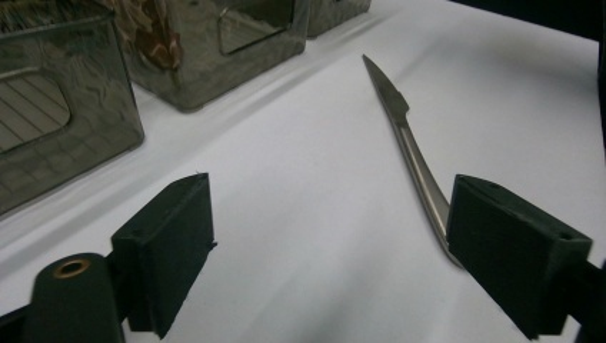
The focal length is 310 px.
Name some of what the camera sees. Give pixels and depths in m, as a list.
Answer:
- knife [408,135]: 0.220 m

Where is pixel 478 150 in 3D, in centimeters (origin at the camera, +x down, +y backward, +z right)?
(-1.5, -22.6, 13.0)

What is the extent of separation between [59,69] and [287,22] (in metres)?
0.176

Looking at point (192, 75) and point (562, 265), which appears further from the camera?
point (192, 75)

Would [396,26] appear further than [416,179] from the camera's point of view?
Yes

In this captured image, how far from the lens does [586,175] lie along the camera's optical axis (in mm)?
221

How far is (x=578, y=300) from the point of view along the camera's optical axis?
0.061 m

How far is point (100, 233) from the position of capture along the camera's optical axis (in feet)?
0.479

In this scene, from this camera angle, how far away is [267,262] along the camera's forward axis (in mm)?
146

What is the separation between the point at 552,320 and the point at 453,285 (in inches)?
3.51

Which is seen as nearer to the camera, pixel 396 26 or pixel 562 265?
pixel 562 265

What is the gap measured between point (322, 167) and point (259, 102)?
0.260 feet

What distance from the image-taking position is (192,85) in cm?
20.4

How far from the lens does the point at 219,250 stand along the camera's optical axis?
0.147 m

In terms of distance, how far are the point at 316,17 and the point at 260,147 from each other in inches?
7.23

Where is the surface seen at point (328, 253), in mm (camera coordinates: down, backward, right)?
(41, -153, 13)

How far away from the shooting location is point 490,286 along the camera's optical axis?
0.256 ft

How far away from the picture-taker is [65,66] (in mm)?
134
